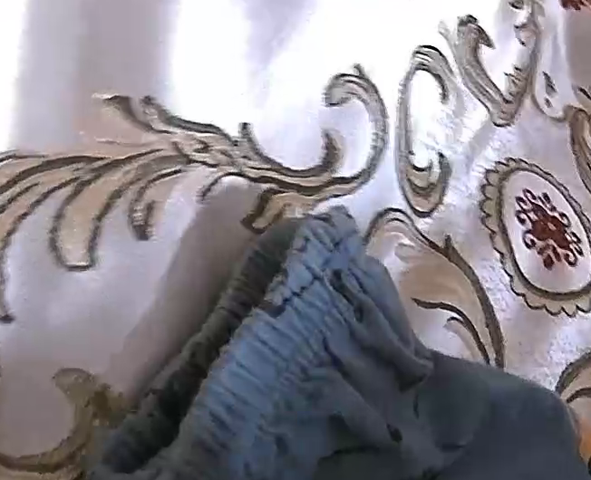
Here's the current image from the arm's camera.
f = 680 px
which one is more distant point [528, 264] or point [524, 87]
[A] point [528, 264] [B] point [524, 87]
-> B
what depth is point [320, 200] at
[A] 280 millimeters [B] 192 millimeters
-> B
From the camera's viewpoint, is point [155, 224] closer in than point [330, 22]?
[A] Yes [B] No
-> A
